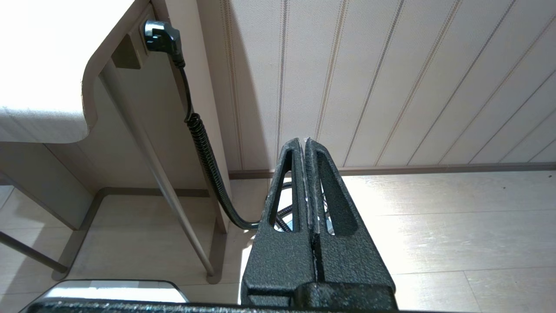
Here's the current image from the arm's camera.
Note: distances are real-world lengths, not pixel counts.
How long would a straight line from pixel 81,263 to pixel 112,230 be?
Answer: 148 millimetres.
How long would a straight line from pixel 194,84 to pixel 445,278 be?
Answer: 1068 millimetres.
How long would a straight line from pixel 524,184 to pixel 386,113 be?
Answer: 846 millimetres.
is the camera less than 300 millimetres away from pixel 194,84
Reply YES or NO.
Answer: NO.
Distance of pixel 81,263 from the lens?
Answer: 1038 millimetres.
Pixel 425,246 is how far from the camera?
Answer: 1066 millimetres.
what is distance of pixel 524,184 to the camera
Answer: 1218 millimetres.
